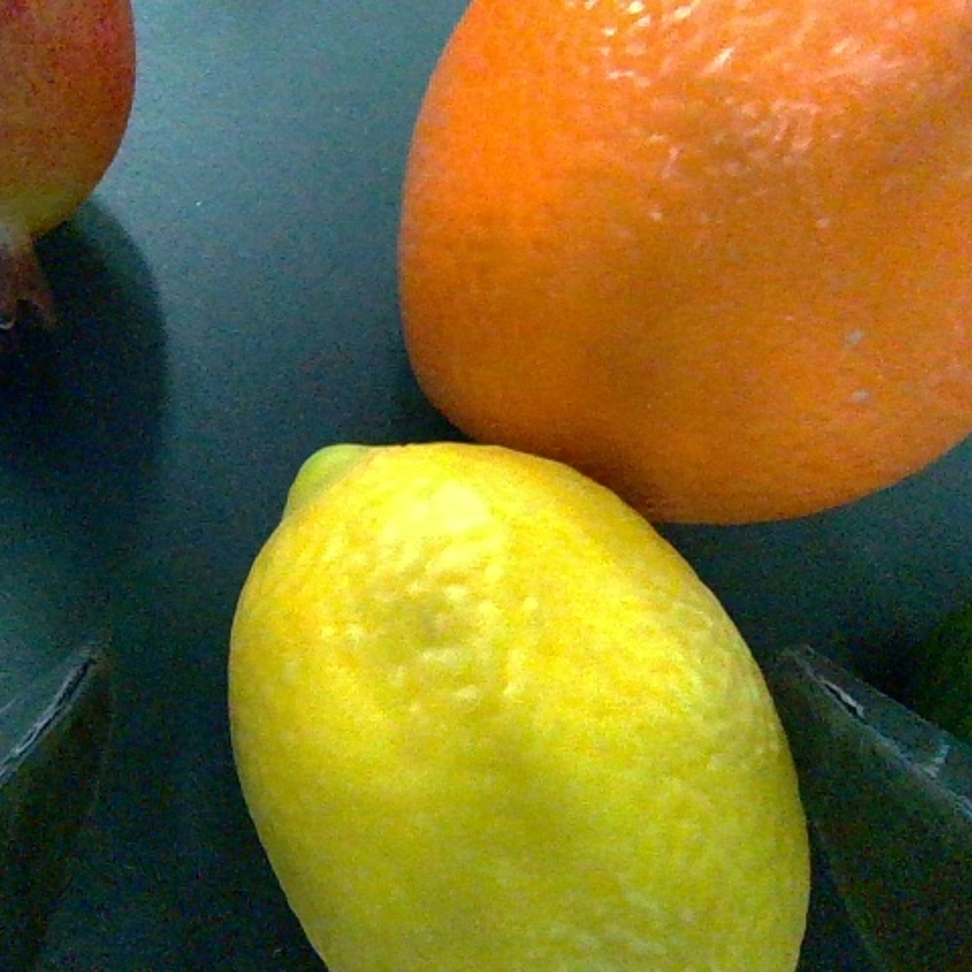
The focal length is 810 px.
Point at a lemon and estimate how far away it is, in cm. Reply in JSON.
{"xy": [513, 754], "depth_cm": 7.1}
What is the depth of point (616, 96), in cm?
7.8
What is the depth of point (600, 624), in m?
0.076
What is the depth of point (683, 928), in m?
0.070
